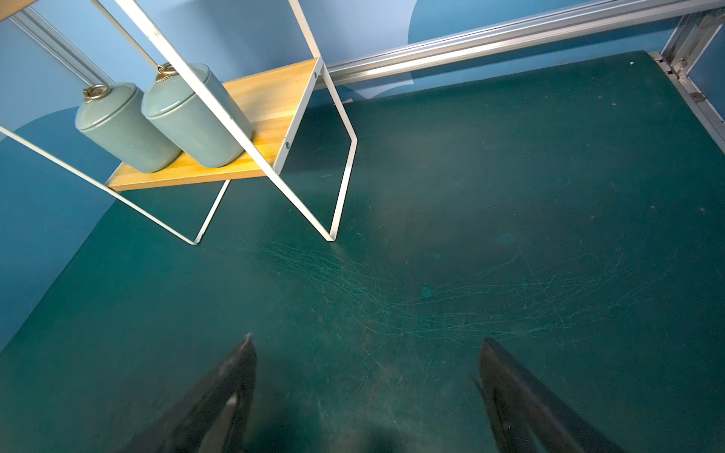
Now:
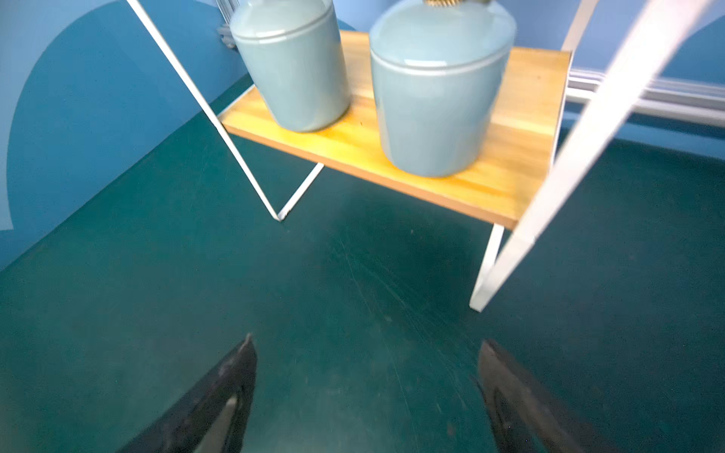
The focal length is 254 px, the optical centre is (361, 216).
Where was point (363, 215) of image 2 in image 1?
[255, 214]
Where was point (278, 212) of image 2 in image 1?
[193, 239]
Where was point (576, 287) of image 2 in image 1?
[392, 199]
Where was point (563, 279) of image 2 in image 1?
[385, 198]
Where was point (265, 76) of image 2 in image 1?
[112, 146]
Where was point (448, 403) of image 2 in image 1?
[318, 305]
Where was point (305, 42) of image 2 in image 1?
[124, 117]
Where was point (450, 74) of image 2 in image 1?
[180, 110]
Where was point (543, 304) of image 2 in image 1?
[373, 219]
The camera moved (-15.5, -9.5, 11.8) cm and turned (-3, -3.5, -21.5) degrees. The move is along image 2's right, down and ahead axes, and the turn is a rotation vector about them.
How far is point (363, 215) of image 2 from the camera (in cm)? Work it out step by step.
In image 1: (255, 214)
Lens distortion: small
With the camera's turn undone = (255, 214) rotated by (3, 3.5, 21.5) degrees = (282, 166)
Shift in x = 282 - 363 = -81 px
Pixels from centre = 282 - 361 = -79 px
Depth = (focal length * move right - pixels from centre * move ahead) / shift = (254 * (-15.5) - (-79) * 11.8) / (-81) = (-3937 - (-932.2)) / (-81) = -3004.8 / (-81) = 37.1 cm
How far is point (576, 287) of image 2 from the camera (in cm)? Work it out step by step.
In image 1: (392, 199)
Lens distortion: small
With the camera's turn undone = (392, 199) rotated by (3, 3.5, 21.5) degrees = (414, 201)
Shift in x = 414 - 576 = -162 px
Pixels from centre = 414 - 361 = 53 px
Depth = (focal length * move right - pixels from centre * move ahead) / shift = (254 * (-15.5) - 53 * 11.8) / (-162) = (-3937 - 625.4) / (-162) = -4562.4 / (-162) = 28.2 cm
